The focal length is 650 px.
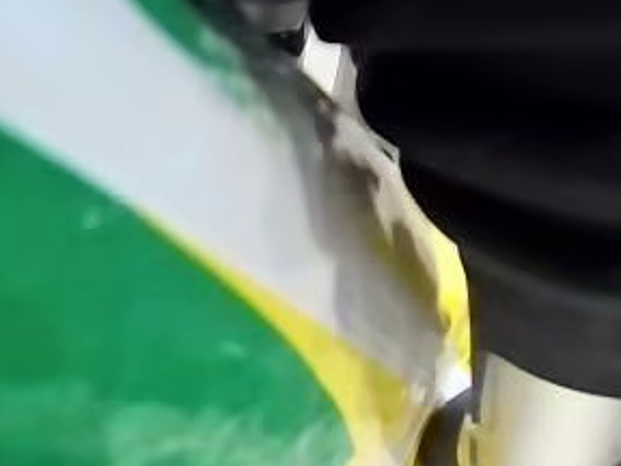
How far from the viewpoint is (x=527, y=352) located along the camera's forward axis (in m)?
0.079

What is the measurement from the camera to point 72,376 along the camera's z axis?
5.7 centimetres

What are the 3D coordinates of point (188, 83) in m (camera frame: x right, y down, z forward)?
(-0.013, -0.016, 0.067)

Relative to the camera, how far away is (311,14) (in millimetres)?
72

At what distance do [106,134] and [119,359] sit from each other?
0.83 inches

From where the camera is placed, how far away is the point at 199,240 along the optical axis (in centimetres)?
6.5

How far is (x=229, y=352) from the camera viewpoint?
0.234 ft

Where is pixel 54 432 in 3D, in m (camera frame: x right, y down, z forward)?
(-0.025, 0.019, 0.059)

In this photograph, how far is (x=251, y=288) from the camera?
0.239 feet

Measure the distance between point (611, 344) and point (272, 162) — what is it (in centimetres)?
4.0

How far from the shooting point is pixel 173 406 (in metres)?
0.069

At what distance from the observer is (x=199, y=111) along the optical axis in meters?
0.068

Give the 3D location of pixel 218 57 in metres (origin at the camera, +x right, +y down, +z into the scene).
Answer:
(-0.011, -0.020, 0.074)

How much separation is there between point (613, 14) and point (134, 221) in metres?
0.041

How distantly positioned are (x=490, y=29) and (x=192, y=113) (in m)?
0.029

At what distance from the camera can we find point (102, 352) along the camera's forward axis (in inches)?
2.26
